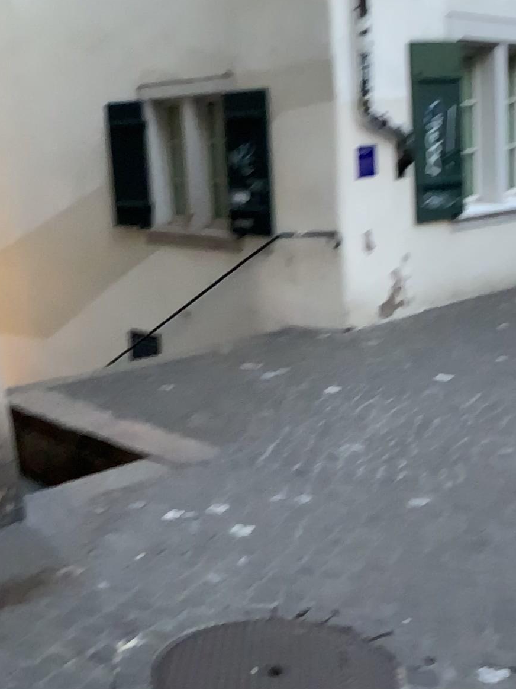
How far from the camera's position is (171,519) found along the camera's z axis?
4.24 m

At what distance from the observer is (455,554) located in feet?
12.2

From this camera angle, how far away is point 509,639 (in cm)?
306

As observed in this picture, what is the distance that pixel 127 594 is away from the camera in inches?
133

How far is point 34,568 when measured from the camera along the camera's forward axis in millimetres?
3627

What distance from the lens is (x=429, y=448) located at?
5.07 metres

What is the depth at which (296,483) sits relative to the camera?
4625 millimetres

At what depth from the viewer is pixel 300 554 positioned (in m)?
3.75
